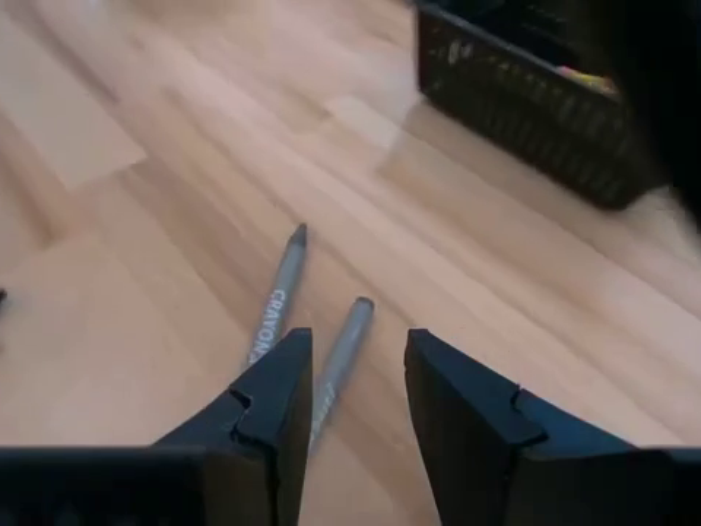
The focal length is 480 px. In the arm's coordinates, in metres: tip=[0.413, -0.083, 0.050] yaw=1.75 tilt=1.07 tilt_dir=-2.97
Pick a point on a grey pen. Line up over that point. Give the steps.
Grey pen: pixel (269, 330)
Where the gripper would land: (348, 442)
Gap right in the picture ≈ -0.028 m
Gap up in the picture ≈ 0.039 m
Picture right, in the arm's axes = (cos(yaw), sin(yaw)) = (cos(1.75), sin(1.75)) = (-0.178, 0.984)
Picture up, in the arm's axes = (-sin(yaw), cos(yaw)) = (-0.984, -0.178)
Move = gap right × picture right + gap up × picture up = -0.028 × (-0.178, 0.984) + 0.039 × (-0.984, -0.178) = (-0.033, -0.034) m
Goal = tip + move = (0.413, -0.083) + (-0.033, -0.034) = (0.380, -0.117) m
Distance to move = √((-0.033)² + (-0.034)²) = 0.047 m
Lined up already (within 0.02 m)? 0.047 ≥ 0.02, so no
